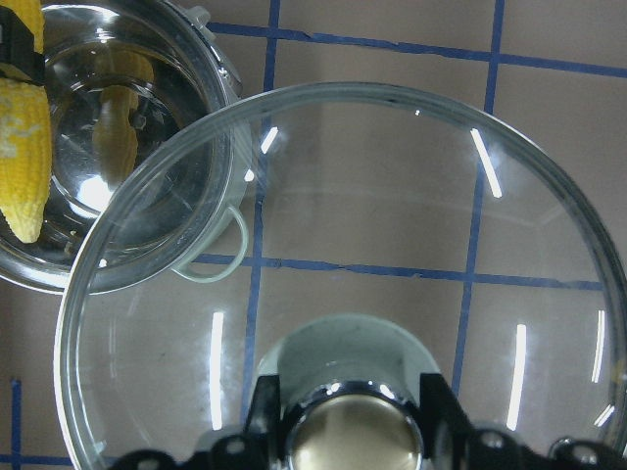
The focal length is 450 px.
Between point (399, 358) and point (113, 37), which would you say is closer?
point (399, 358)

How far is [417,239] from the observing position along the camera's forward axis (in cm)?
50.2

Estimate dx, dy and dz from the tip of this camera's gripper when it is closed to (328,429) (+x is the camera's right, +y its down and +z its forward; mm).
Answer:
(-8, -2, -26)

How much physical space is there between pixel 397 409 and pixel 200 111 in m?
0.36

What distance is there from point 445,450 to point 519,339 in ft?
1.41

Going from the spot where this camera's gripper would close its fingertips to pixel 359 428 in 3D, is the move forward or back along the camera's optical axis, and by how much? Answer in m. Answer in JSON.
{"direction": "back", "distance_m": 0.026}

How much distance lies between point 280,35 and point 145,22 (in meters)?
0.16

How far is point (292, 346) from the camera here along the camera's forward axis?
0.16m

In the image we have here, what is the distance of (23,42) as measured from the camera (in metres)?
0.24

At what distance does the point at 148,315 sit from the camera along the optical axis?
16.58 inches

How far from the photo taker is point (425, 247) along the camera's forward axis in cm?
50.3

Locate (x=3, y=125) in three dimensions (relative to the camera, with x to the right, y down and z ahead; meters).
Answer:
(-0.194, -0.065, 0.277)

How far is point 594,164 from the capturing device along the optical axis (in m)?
0.51

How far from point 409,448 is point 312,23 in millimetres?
440

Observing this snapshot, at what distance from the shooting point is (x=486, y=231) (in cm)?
50.6

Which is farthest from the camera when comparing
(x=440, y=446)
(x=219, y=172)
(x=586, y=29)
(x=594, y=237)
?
(x=586, y=29)

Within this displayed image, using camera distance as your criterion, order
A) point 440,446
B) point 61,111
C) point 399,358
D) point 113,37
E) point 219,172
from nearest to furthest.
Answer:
1. point 440,446
2. point 399,358
3. point 219,172
4. point 113,37
5. point 61,111

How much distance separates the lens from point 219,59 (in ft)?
1.16

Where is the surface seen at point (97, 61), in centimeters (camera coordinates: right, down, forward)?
(-20.1, -15.5, 40.8)

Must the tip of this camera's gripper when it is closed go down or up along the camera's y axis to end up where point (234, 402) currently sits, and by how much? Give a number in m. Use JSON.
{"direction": "down", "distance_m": 0.113}

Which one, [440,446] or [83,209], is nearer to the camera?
[440,446]

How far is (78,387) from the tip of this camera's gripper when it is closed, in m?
0.11

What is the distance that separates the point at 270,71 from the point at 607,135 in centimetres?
37.8

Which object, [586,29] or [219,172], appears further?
[586,29]

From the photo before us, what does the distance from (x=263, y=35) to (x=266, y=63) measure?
0.03 meters

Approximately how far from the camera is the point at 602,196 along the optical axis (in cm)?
51.0

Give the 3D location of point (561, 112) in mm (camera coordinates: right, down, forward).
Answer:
(266, -132, 496)
